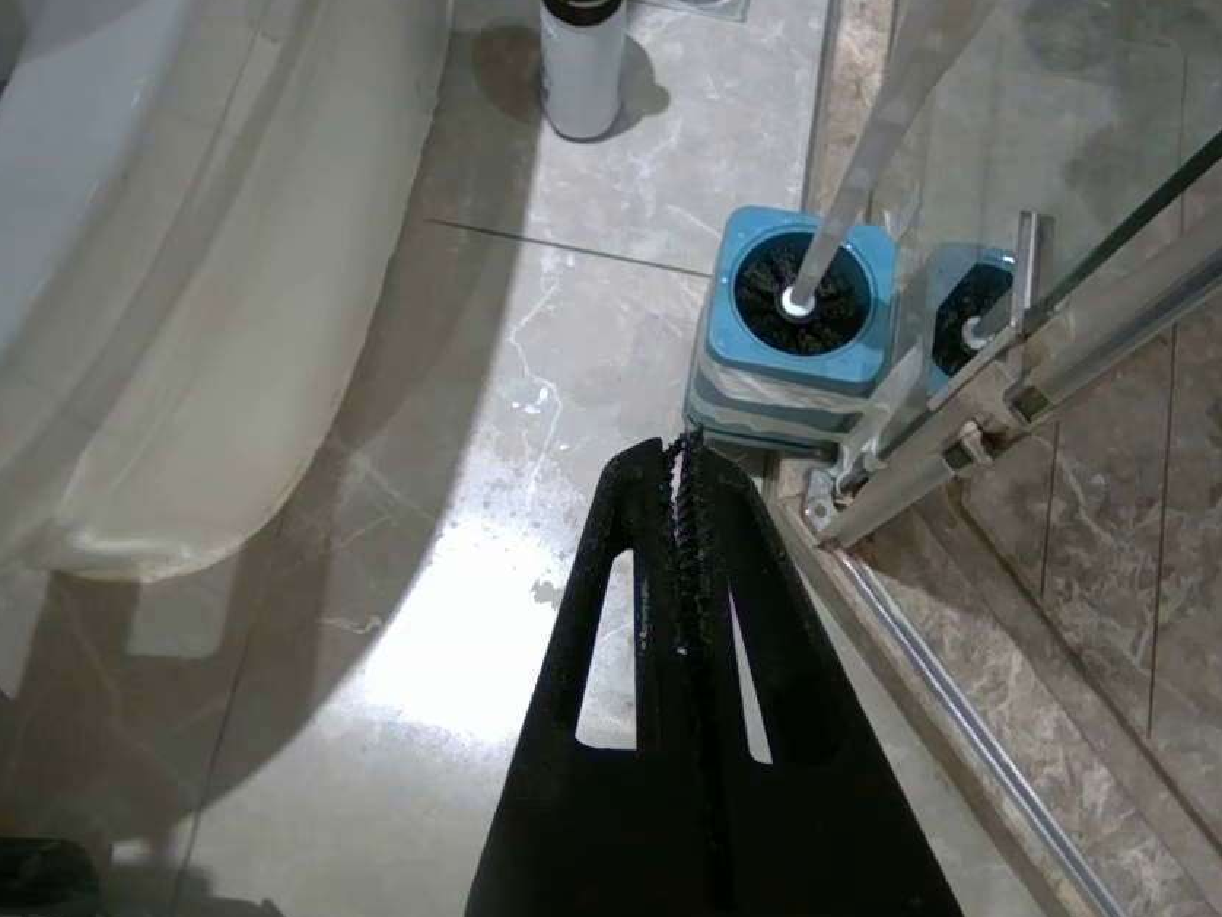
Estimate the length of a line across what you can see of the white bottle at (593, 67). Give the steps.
True span ≈ 5.5 cm
Opposite edges: (543, 67), (621, 67)
Apparent span = 621 - 543 = 78 px
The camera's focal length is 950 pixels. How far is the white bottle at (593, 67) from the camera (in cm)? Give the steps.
Depth = focal length * true span / apparent span = 950 * 5.5 / 78 = 67.0 cm
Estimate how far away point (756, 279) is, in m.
0.550
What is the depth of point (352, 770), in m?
0.632
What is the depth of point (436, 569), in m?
0.660
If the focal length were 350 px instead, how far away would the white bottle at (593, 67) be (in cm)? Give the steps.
Depth = focal length * true span / apparent span = 350 * 5.5 / 78 = 24.7 cm
